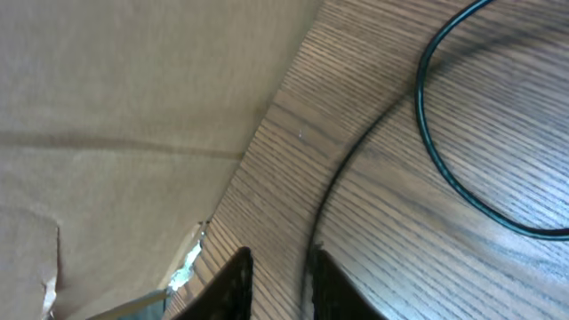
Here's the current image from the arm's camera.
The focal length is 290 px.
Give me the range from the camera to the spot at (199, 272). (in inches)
I'd estimate 10.4 inches.
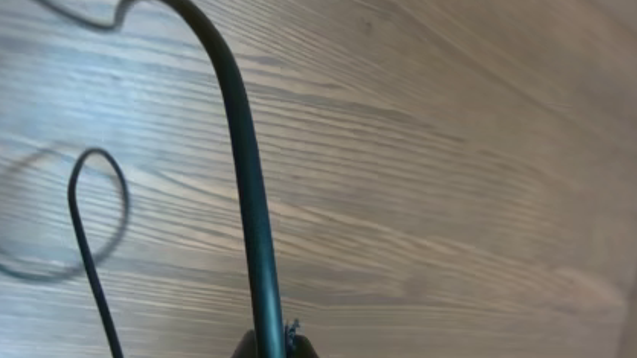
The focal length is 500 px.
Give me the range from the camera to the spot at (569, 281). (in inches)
I'd estimate 29.8 inches.
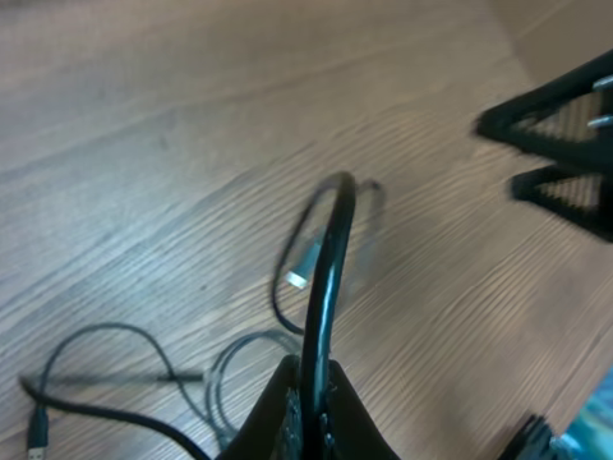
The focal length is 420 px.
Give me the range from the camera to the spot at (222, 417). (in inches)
I'd estimate 16.6 inches.
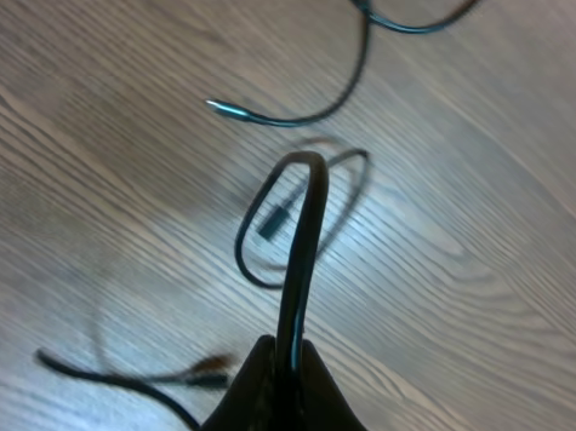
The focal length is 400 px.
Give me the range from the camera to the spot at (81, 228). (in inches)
I'd estimate 10.9 inches.
